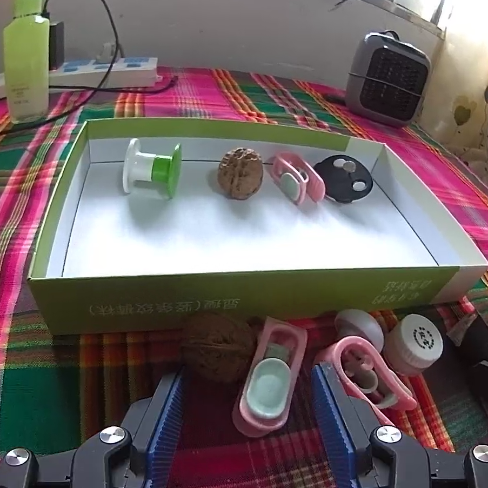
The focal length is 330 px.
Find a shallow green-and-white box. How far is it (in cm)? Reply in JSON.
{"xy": [118, 261], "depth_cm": 16.0}
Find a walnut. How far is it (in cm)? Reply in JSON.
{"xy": [241, 171], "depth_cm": 19.4}
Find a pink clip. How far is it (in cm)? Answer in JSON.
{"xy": [358, 363], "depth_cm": 12.6}
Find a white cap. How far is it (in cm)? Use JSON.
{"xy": [412, 346], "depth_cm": 13.9}
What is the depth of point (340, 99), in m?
0.448
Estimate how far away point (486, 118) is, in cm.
56.7
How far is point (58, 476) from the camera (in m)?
0.063
